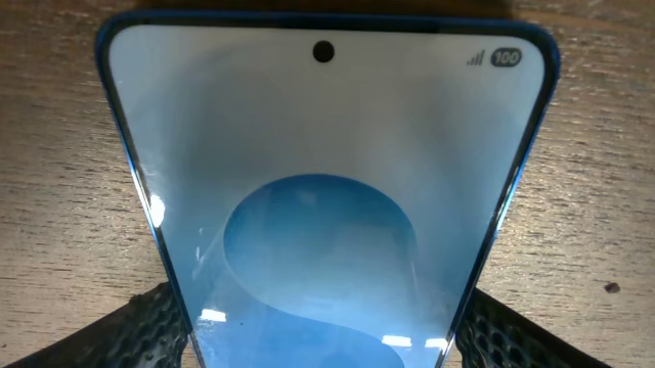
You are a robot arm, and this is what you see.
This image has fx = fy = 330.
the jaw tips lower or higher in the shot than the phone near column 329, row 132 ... Lower.
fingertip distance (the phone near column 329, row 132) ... 2 in.
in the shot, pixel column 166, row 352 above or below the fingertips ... Below.
